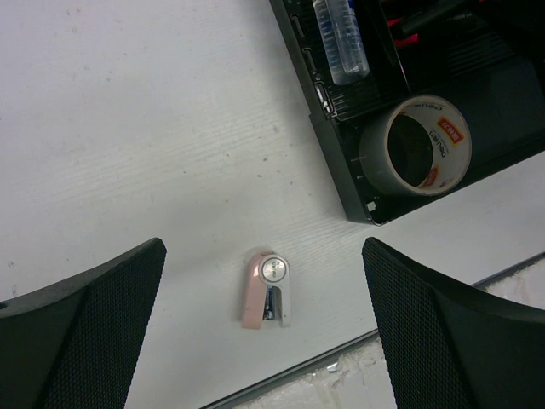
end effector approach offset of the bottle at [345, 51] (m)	0.204
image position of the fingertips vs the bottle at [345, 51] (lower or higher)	lower
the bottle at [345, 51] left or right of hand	right
